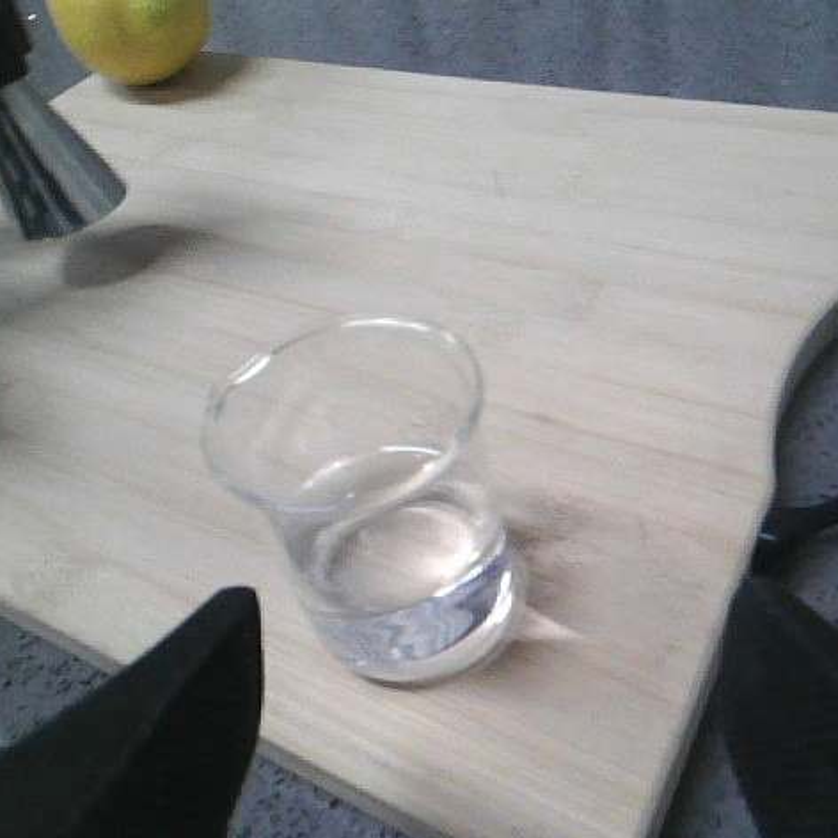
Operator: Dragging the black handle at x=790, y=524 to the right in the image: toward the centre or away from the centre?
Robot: away from the centre
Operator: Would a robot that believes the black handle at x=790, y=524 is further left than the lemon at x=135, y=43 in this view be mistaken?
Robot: yes
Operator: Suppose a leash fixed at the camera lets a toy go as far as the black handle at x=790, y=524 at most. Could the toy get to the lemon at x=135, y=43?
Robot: no
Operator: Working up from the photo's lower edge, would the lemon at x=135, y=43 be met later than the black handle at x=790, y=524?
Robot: yes
